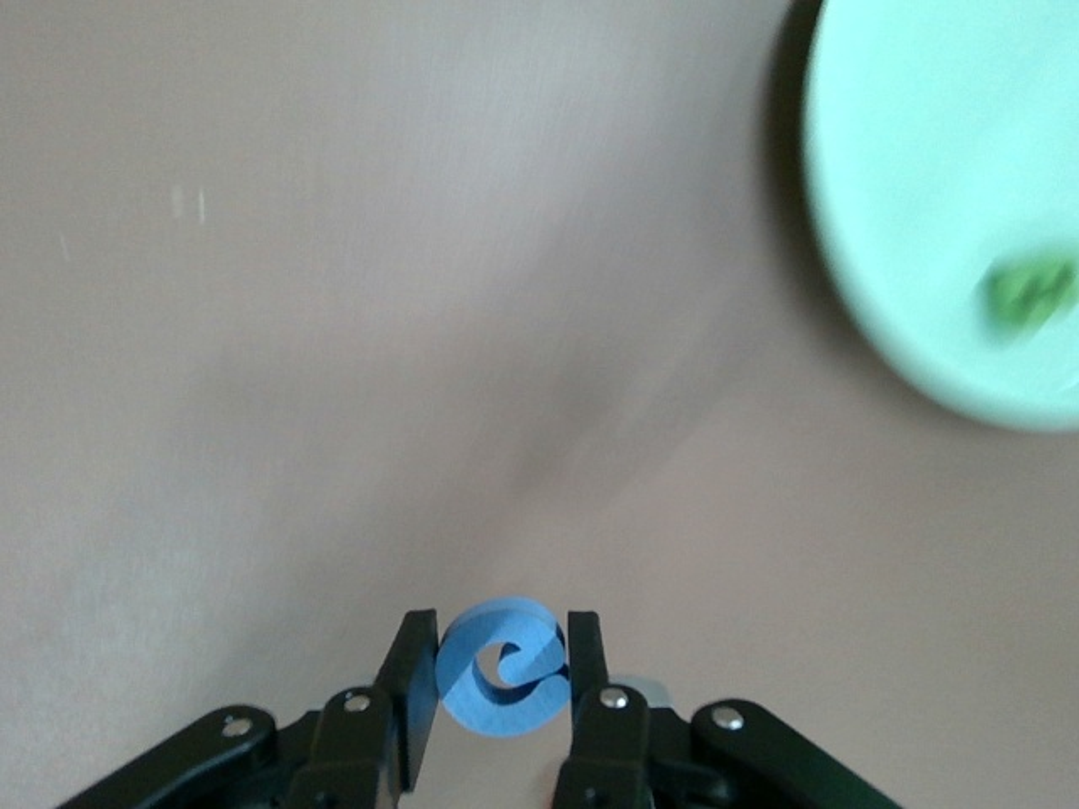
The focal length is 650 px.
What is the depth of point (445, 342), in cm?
21.0
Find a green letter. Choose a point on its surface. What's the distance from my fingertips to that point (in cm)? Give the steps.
Where the fingertips would meet: at (500, 644), depth ≈ 16.4 cm
Green letter: at (1029, 290), depth ≈ 22.4 cm
Forward = object depth - fingertip depth = 22.4 - 16.4 = 6.0 cm
Right of the fingertips ≈ 17.9 cm
Down from the fingertips ≈ -10.0 cm
Total distance = √(forward² + right² + down²) = √(6.0² + 17.9² + (-10.0)²) = 21.4 cm
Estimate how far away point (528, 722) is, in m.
0.148
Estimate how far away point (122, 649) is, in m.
0.214
